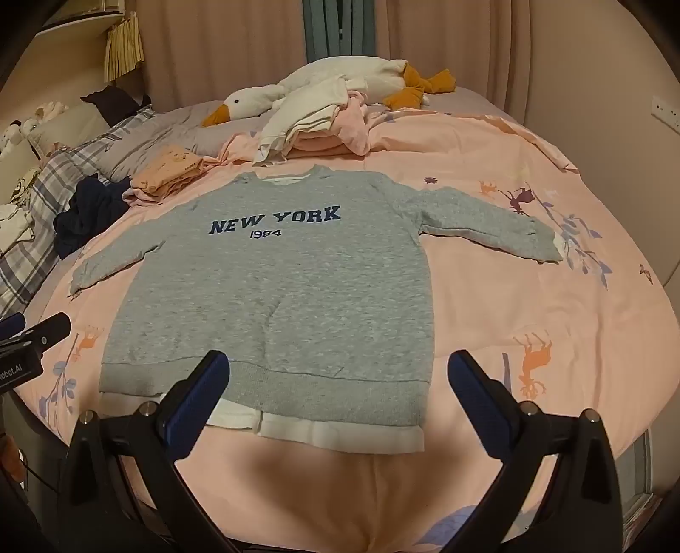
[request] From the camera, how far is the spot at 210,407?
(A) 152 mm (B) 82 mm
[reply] (B)
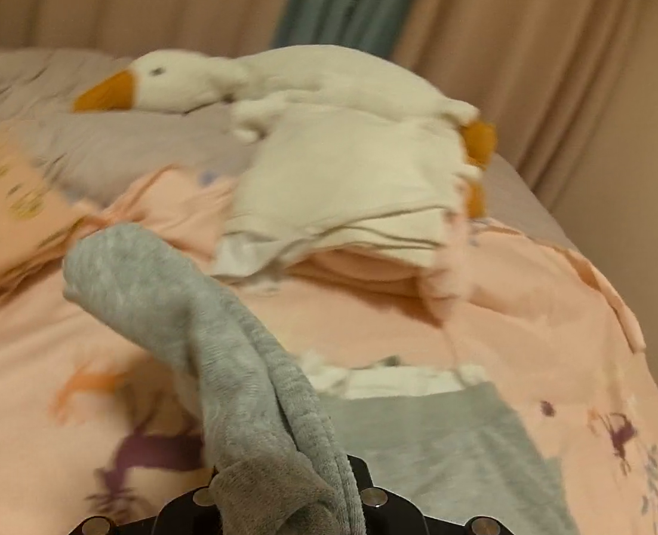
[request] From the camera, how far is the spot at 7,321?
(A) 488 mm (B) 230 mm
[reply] (B)
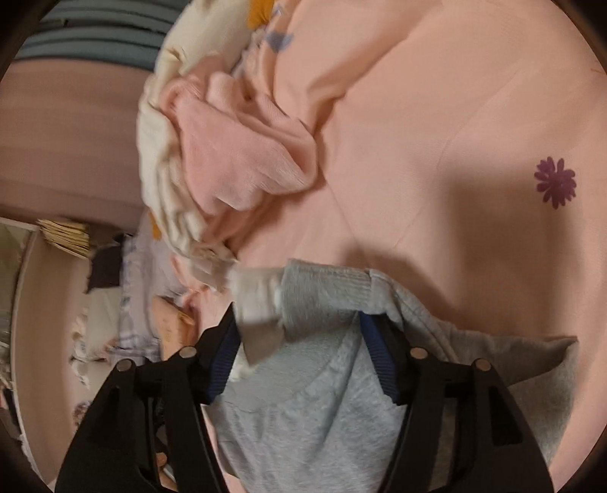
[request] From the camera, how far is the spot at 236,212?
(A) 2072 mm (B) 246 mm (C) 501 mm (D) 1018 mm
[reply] (B)
